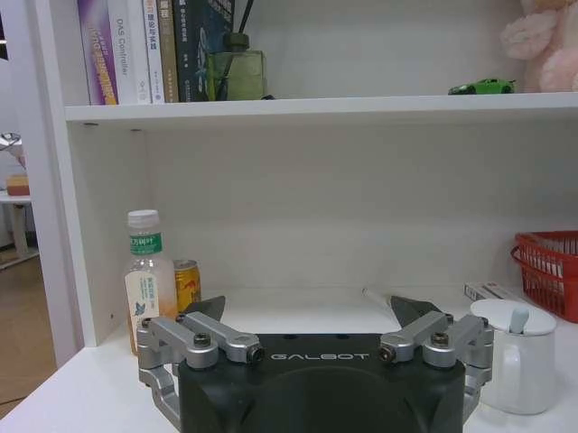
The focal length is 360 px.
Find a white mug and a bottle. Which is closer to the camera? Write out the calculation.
White mug: pixel (510, 352), depth: about 36.6 cm
Bottle: pixel (149, 289), depth: about 47.6 cm
Depths: 36.6 < 47.6
Answer: white mug
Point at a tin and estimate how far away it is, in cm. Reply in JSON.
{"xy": [187, 284], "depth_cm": 60.4}
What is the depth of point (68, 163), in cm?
47.6
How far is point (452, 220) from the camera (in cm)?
70.6
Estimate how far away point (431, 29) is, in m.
0.641
